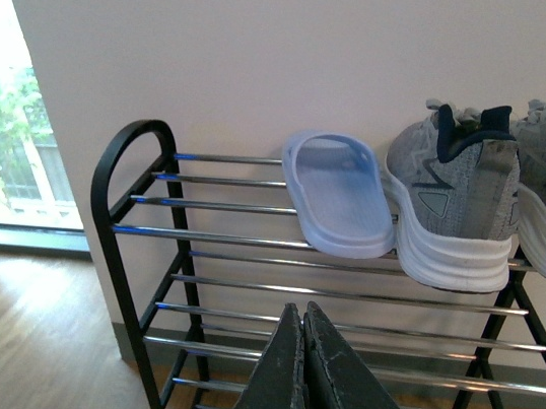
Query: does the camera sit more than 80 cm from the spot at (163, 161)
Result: no
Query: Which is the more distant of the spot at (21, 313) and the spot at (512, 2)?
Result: the spot at (21, 313)
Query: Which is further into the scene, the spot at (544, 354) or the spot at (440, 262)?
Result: the spot at (544, 354)
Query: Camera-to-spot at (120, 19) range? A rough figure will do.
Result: 49 cm
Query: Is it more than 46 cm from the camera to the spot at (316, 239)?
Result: no
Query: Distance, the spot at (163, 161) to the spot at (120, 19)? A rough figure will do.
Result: 17 cm
